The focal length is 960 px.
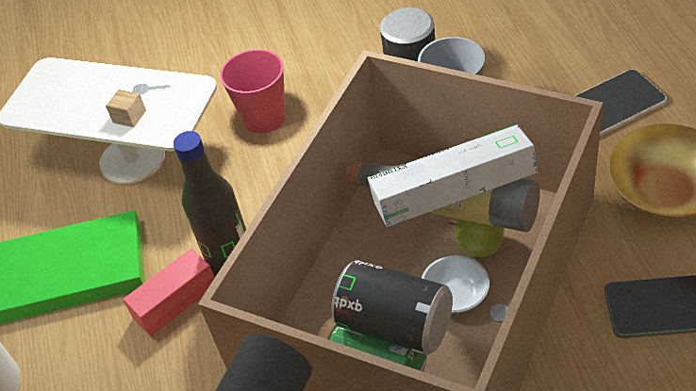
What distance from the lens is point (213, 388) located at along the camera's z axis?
109.7cm

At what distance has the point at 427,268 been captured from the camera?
1.134 meters

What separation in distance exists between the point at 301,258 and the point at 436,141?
0.242 meters

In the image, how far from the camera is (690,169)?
47.45 inches

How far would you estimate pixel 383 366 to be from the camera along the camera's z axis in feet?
2.925

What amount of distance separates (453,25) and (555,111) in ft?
1.281

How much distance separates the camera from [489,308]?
111.4cm

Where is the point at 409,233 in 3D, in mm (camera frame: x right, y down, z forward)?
(78, 47, 1201)

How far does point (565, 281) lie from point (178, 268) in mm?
463

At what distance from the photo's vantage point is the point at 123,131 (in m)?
1.219

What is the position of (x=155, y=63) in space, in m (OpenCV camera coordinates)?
(-0.297, -0.203, 1.483)

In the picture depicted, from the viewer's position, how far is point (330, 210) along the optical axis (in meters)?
1.195

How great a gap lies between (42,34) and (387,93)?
26.09 inches

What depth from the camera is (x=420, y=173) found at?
105.0cm

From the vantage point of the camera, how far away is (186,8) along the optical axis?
156.4 centimetres

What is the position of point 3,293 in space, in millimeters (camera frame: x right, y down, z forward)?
(-424, 121, 1194)
